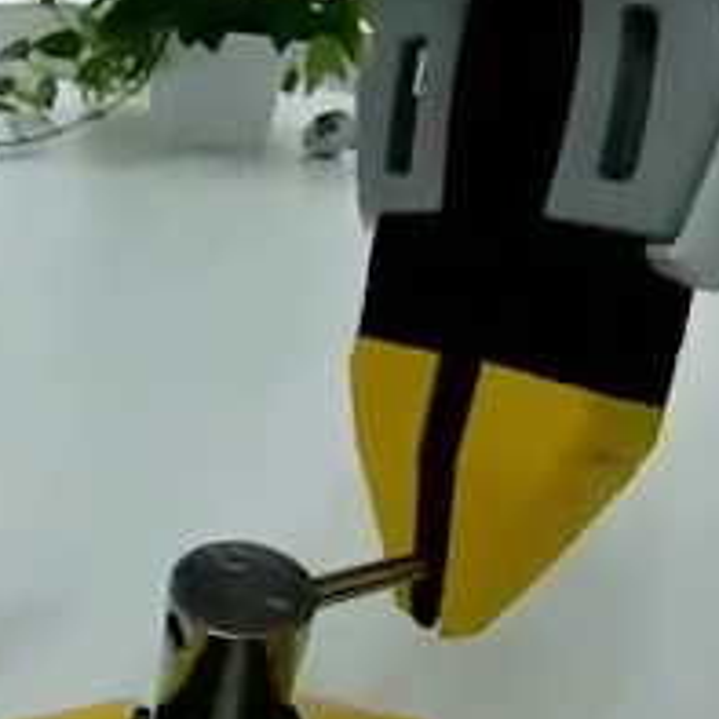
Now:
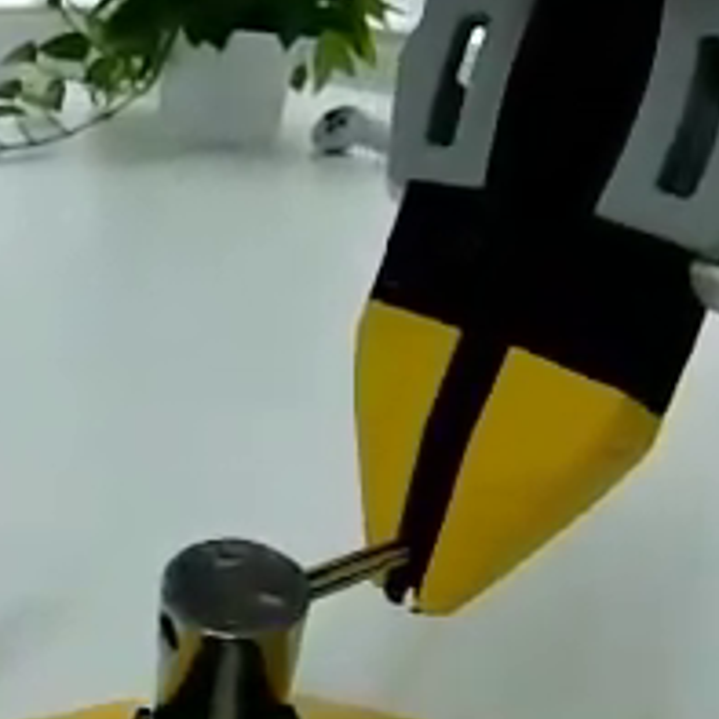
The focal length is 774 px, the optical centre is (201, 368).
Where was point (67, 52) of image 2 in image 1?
[60, 51]
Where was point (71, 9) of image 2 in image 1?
[64, 7]
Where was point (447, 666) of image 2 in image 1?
[446, 666]
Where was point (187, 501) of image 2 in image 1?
[189, 500]
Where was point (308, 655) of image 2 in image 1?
[311, 656]
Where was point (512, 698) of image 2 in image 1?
[500, 704]
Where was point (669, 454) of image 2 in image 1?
[663, 453]
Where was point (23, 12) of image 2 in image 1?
[17, 9]
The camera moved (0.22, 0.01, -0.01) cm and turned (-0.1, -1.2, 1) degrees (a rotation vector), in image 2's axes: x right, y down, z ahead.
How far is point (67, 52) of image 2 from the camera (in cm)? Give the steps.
Match in image 1: (60, 51)
Lens distortion: too large to triangulate
Depth by eye ≈ 70.0 cm
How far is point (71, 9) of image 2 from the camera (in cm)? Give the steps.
Match in image 1: (64, 7)
Lens distortion: too large to triangulate
Depth by eye ≈ 71.2 cm
